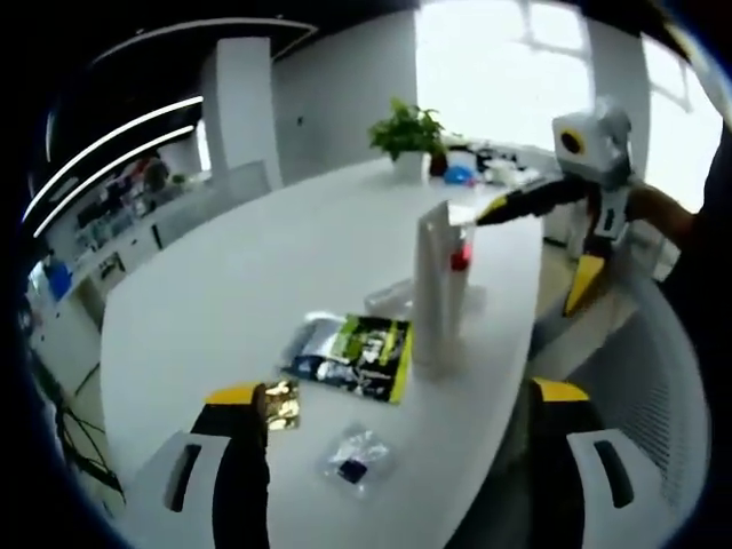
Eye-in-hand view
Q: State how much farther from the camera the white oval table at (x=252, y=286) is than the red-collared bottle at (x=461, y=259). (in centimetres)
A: 20.4
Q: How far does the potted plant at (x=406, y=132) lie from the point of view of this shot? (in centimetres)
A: 90.0
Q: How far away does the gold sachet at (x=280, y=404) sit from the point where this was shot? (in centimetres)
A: 22.8
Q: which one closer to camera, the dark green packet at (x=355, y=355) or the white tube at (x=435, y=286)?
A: white tube
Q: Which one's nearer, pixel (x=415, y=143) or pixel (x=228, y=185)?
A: pixel (x=415, y=143)
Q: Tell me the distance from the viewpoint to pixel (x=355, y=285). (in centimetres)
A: 39.8
